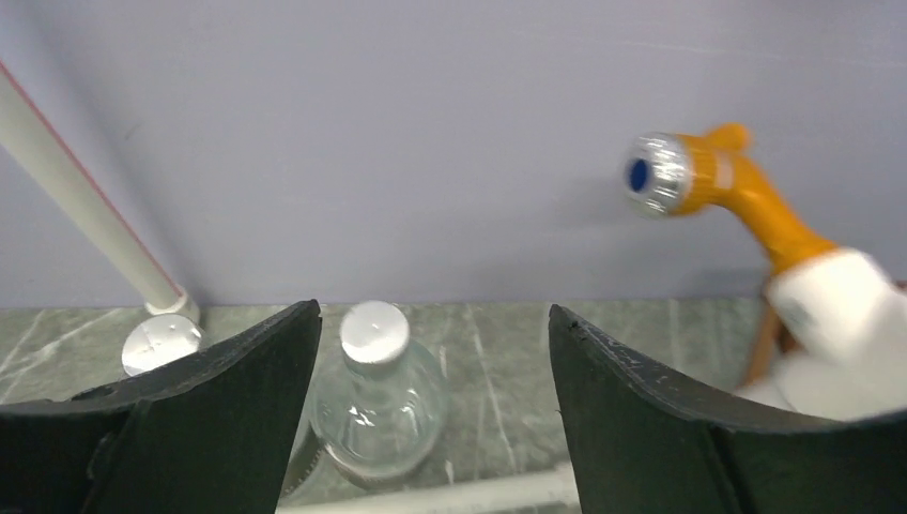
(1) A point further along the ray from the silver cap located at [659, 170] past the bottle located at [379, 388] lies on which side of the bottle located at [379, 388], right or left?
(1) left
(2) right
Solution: 1
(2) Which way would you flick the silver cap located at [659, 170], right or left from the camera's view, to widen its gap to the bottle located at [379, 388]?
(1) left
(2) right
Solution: 2
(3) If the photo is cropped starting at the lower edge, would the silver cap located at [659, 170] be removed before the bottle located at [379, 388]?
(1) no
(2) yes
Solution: 1
